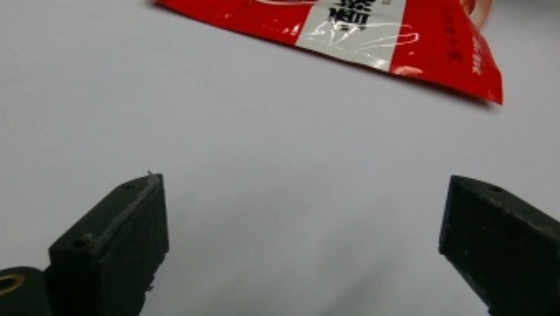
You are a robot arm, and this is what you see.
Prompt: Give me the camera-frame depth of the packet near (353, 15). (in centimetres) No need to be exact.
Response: 24

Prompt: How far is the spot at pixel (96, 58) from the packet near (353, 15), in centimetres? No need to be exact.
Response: 16

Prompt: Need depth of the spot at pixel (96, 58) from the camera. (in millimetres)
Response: 196

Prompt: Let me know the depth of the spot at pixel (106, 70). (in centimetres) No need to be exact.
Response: 19

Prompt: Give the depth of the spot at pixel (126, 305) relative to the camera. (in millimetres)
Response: 72

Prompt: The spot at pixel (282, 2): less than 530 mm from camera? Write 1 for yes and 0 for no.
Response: 1

